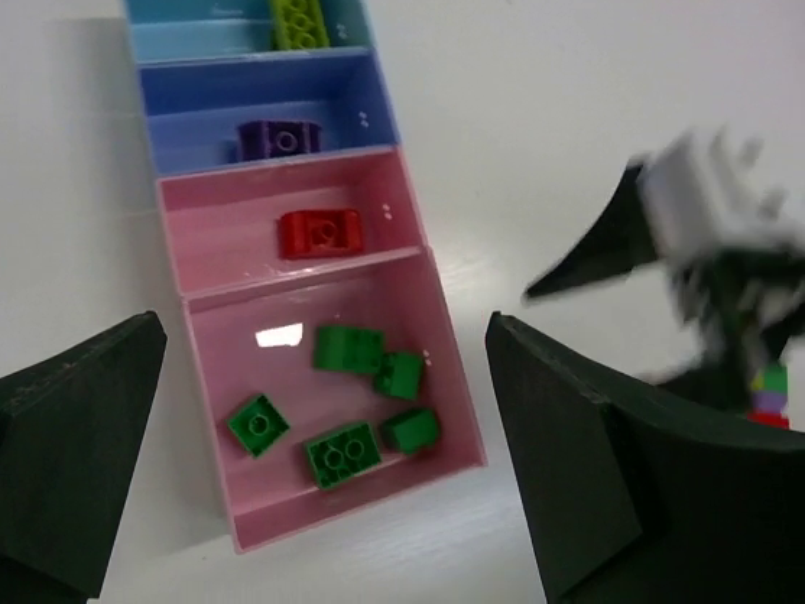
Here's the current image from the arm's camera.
Compared with the fingertips, the small green lego @ x=408, y=431 sits off to the side by two inches right.
Looking down the gripper's axis, the fingertips are behind the block @ x=347, y=451 by three inches.
In camera coordinates, the green brick @ x=398, y=379 has a depth of sixteen inches.
The fingertips would draw even with the small green lego @ x=408, y=431 after a forward move of three inches.
The approach-axis offset between the TCP and the red lego @ x=318, y=231 is eight inches.
